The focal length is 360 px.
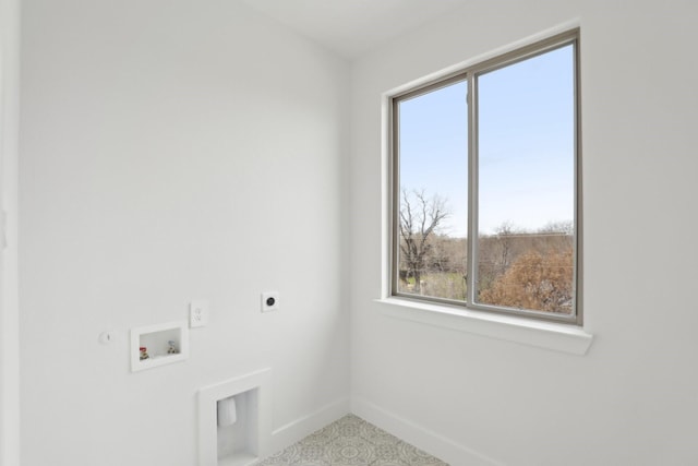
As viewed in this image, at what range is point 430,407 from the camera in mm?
2055

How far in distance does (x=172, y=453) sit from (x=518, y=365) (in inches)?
65.5

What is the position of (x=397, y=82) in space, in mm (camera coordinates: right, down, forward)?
(301, -935, 2221)

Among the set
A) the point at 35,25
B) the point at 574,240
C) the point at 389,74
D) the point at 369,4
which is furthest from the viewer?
the point at 389,74

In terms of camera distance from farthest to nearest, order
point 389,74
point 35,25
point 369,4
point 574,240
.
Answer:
point 389,74, point 369,4, point 574,240, point 35,25

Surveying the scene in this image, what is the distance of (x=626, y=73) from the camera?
1408 mm

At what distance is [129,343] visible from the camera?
153cm

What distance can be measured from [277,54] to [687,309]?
7.35 feet

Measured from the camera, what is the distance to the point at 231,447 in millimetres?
1969

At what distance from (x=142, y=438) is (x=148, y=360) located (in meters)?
0.33

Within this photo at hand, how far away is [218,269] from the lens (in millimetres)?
1818

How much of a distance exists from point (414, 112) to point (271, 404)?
1.97 metres

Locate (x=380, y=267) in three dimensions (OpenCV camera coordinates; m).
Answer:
(0.20, 0.23, 2.34)

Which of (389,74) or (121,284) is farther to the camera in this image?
(389,74)

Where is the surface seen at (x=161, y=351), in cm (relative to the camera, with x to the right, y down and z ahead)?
(-87, 55, 166)

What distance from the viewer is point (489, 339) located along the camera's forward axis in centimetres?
180

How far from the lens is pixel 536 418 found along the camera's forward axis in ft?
5.38

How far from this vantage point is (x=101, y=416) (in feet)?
4.78

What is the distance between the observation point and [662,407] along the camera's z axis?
1324mm

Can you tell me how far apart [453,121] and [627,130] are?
89cm

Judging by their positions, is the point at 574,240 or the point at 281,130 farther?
the point at 281,130

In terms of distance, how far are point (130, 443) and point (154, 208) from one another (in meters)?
1.01

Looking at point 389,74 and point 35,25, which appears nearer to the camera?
point 35,25
